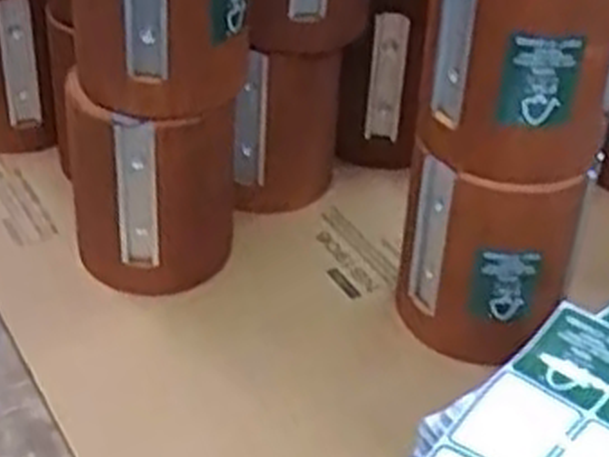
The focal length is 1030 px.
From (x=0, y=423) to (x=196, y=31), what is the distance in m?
0.20

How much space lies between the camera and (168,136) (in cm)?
46.1

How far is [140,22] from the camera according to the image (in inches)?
17.11

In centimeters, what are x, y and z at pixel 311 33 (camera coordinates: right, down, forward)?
(0.4, -9.8, 51.5)

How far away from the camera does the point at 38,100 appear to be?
58.6cm

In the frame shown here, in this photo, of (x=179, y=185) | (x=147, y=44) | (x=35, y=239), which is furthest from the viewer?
(x=35, y=239)

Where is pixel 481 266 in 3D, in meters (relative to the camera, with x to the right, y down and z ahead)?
(0.076, 0.016, 0.452)

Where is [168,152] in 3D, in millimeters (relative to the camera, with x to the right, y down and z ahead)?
(-62, -35, 466)

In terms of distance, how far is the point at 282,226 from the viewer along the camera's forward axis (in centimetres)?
56.4

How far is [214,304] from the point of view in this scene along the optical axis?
512mm

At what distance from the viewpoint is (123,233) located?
19.26 inches

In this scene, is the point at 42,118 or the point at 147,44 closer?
the point at 147,44

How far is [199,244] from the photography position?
0.51 meters

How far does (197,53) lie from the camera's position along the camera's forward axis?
43.6cm

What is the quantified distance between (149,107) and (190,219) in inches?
2.79

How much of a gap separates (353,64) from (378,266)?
0.364ft

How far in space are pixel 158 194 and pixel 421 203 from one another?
0.12m

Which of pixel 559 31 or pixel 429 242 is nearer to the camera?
pixel 559 31

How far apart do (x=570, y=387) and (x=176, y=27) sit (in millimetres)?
213

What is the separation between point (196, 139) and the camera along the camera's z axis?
1.544 feet

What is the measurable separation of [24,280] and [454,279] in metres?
0.22

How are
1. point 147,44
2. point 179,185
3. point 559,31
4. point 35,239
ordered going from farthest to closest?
point 35,239 > point 179,185 > point 147,44 > point 559,31

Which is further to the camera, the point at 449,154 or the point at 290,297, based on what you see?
the point at 290,297
